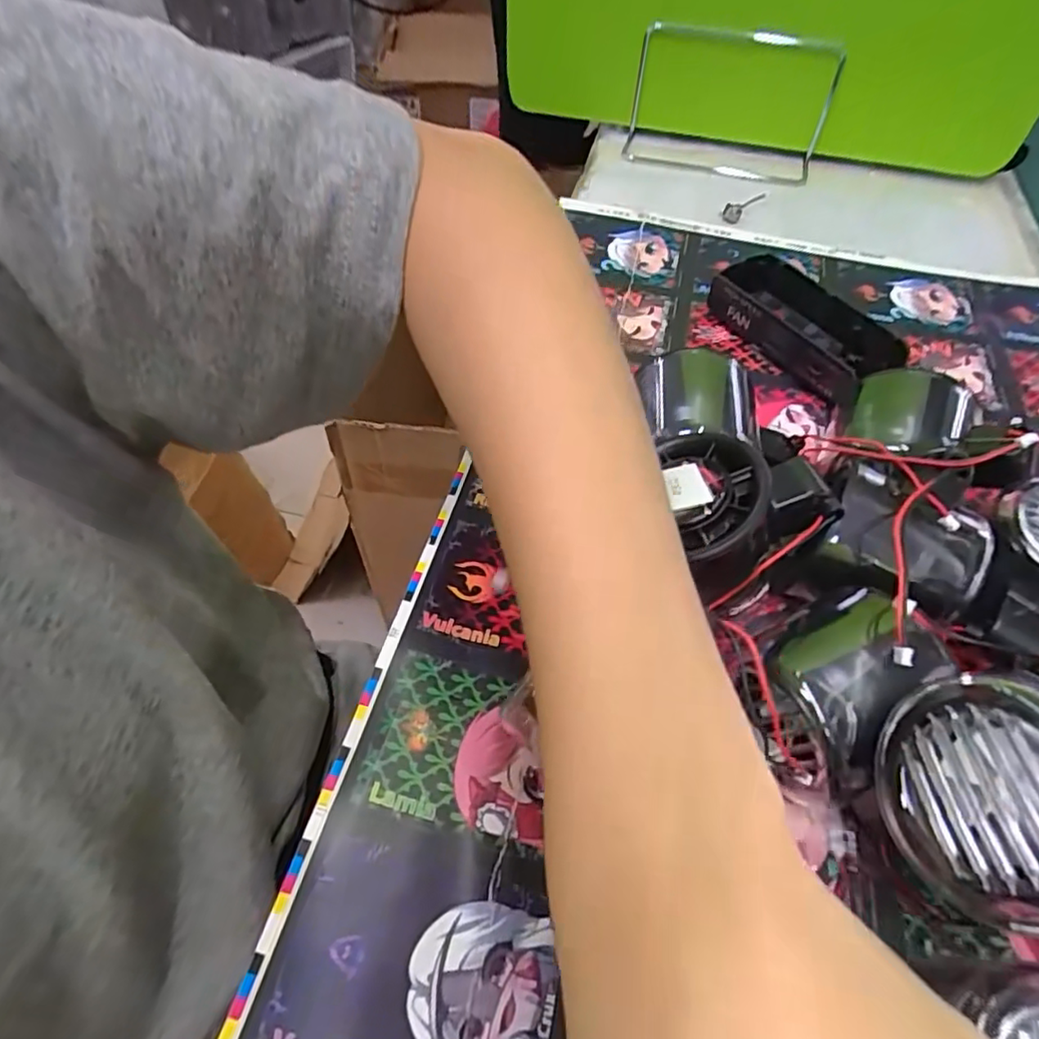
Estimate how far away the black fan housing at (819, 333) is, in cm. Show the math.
Edge pixels: (721, 270), (875, 373)
True size ≈ 10.4 cm
Size in the image = sqrt((875 - 721)^2 + (373 - 270)^2) = 185 px
Focal length ≈ 600 px
Depth = focal length * true size / size in the image = 600 * 10.4 / 185 = 33.7 cm
